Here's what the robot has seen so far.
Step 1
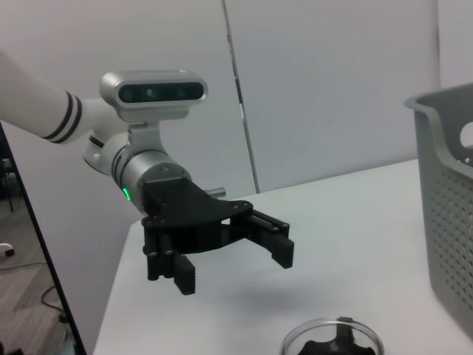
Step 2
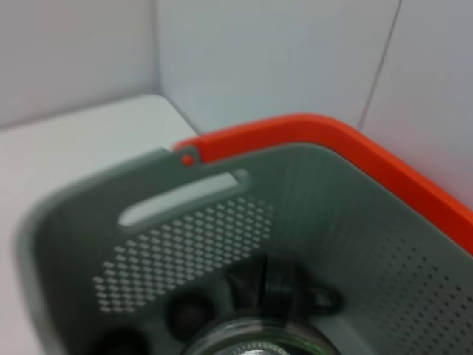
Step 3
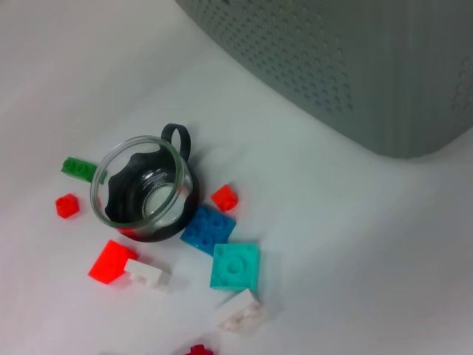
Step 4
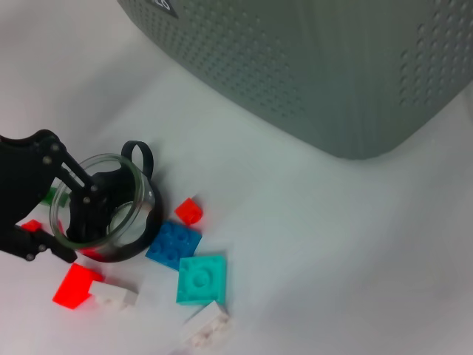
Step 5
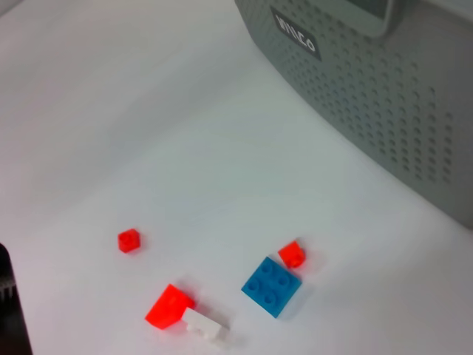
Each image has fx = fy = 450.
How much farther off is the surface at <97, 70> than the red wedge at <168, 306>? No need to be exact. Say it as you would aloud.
twenty-one centimetres
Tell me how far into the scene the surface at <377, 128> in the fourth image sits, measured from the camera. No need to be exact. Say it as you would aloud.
twenty-seven centimetres
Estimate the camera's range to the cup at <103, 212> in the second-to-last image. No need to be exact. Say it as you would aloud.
thirty-five centimetres
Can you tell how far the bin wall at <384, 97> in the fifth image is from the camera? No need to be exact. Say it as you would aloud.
twenty-five centimetres
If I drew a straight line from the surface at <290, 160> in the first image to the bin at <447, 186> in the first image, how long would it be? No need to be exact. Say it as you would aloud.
forty-seven centimetres
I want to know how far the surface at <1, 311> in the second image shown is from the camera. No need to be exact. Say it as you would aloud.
forty-two centimetres
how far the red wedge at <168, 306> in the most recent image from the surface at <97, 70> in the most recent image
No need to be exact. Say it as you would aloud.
thirty-three centimetres
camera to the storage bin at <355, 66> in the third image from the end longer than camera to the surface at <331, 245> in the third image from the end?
nope
